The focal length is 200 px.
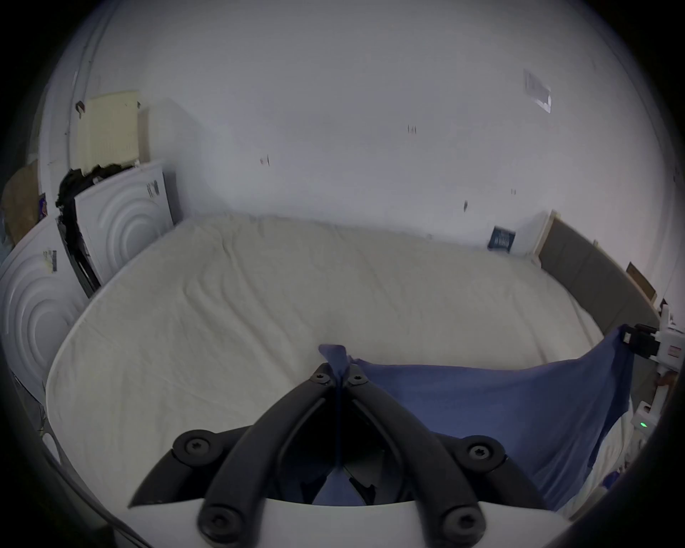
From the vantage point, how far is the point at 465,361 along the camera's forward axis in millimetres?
358

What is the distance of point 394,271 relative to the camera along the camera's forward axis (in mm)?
611

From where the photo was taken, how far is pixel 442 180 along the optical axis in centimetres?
79.5

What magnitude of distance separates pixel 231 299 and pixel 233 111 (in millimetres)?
897

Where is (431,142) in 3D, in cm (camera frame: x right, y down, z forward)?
(38.6, -57.6, 70.4)

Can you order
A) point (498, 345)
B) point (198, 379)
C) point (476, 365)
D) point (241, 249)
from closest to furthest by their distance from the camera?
1. point (198, 379)
2. point (476, 365)
3. point (498, 345)
4. point (241, 249)

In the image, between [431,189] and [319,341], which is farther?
[431,189]

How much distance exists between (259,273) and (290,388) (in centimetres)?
33.5

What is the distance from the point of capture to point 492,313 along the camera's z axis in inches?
18.99

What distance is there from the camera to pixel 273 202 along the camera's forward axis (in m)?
0.929

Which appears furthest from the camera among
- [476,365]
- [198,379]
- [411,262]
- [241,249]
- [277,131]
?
[277,131]

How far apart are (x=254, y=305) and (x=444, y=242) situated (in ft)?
2.708

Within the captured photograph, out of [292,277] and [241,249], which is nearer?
[292,277]

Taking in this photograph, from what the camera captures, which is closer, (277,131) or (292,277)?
(292,277)

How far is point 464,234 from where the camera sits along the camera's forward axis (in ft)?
3.035

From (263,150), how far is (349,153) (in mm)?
400

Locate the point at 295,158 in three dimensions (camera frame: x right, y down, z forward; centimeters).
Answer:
(-21.0, -52.3, 80.2)

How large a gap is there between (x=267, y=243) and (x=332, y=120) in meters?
0.583

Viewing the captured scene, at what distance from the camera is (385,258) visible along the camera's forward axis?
671 mm

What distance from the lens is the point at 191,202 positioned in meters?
0.943

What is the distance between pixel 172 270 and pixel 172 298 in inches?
5.72

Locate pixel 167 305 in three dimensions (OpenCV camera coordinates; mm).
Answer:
(-436, 77, 379)

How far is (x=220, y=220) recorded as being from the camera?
806 mm
